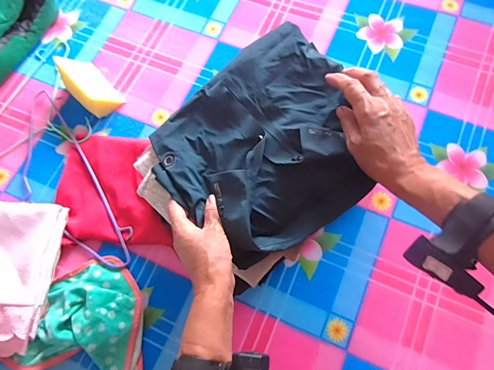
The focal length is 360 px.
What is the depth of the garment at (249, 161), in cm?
46.4
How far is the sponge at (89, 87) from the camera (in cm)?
75.3
